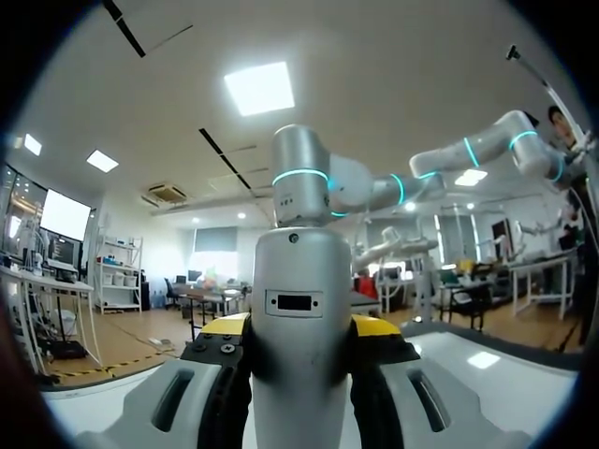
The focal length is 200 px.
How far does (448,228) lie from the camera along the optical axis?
153.85 inches

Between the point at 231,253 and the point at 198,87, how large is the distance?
4.158 meters

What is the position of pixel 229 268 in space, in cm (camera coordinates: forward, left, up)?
(476.8, 190.4, -96.0)

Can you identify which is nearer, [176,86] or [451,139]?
[176,86]

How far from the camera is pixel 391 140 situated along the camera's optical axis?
2.329m

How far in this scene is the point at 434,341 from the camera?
33.3cm

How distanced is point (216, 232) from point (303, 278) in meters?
5.614

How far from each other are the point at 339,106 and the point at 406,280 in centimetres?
352.5

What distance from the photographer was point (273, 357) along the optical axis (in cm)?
7.4

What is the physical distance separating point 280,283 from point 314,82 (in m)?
2.050

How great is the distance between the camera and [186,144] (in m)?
2.165

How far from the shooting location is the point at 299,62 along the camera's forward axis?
127.7cm

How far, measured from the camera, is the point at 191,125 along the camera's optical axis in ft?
6.097

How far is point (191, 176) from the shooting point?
2.946 metres

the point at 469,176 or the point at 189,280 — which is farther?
the point at 189,280

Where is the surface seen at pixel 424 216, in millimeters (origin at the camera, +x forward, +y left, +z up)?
(4373, -3051, 379)

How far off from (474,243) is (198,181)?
20.040ft

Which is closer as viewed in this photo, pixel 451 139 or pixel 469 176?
pixel 451 139

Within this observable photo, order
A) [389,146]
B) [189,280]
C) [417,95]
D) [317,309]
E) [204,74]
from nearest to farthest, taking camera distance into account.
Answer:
[317,309] < [204,74] < [417,95] < [389,146] < [189,280]

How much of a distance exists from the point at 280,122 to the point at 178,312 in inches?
184.10

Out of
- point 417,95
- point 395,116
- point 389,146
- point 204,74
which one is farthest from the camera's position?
point 389,146

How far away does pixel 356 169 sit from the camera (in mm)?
361

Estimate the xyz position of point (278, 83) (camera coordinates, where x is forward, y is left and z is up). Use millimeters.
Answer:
(1459, 240, 1376)
